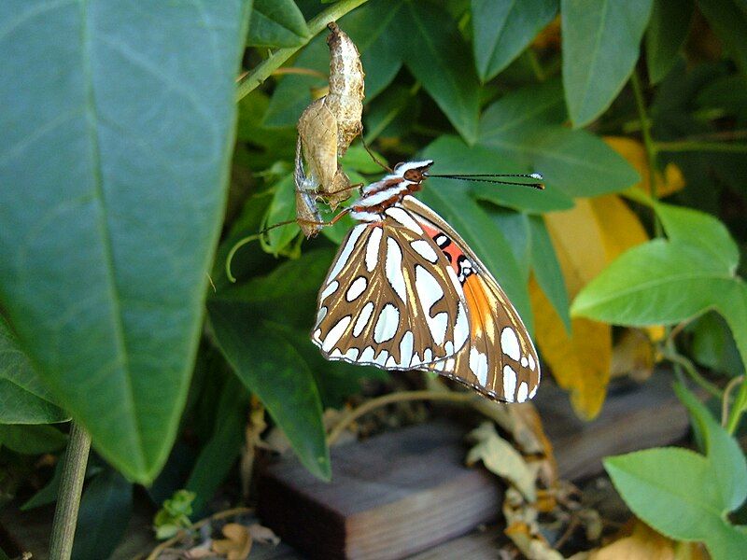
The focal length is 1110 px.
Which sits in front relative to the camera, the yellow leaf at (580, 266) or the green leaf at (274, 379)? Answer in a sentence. In the depth comparison of the yellow leaf at (580, 266) and the green leaf at (274, 379), the closer one is the green leaf.
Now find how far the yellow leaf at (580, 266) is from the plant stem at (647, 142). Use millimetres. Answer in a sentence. Taking depth into account, the plant stem at (647, 142) and the yellow leaf at (580, 266) are 42 mm apart.
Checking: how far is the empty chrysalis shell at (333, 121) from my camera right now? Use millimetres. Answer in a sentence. The empty chrysalis shell at (333, 121) sits 143 mm from the camera.
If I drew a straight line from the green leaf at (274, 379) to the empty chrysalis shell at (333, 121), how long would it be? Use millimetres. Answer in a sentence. distance from the green leaf at (274, 379) to the empty chrysalis shell at (333, 121) is roughly 66 mm
